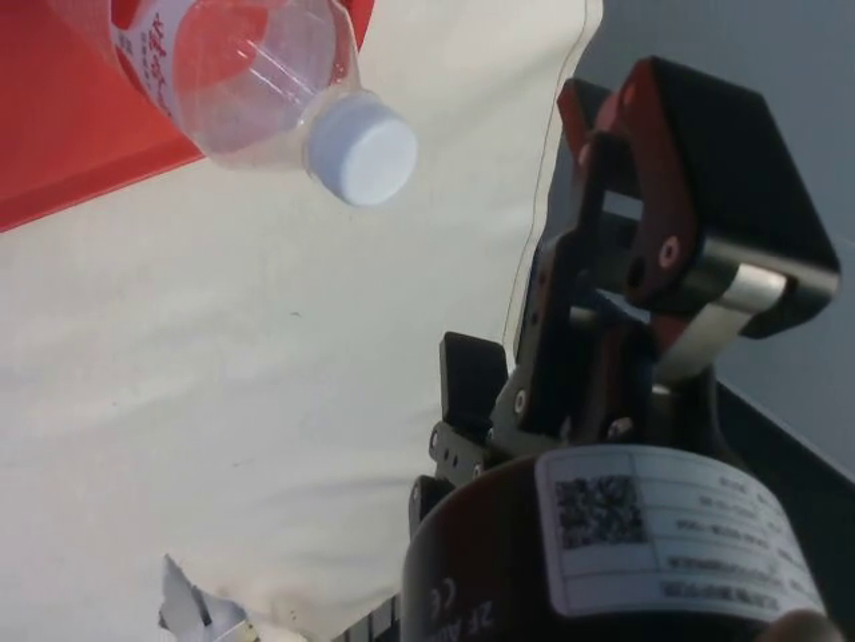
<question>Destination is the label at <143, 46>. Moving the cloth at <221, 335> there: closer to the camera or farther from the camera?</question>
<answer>Closer</answer>
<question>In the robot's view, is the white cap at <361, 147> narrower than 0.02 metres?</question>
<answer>Nope</answer>
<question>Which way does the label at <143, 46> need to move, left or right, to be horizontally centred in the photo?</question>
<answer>Right</answer>
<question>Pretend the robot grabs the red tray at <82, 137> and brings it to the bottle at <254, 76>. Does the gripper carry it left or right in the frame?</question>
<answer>Right</answer>
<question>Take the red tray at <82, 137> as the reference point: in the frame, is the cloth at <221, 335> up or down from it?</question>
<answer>Down</answer>
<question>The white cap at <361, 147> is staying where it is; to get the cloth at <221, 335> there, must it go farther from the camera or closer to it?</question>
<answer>Closer</answer>
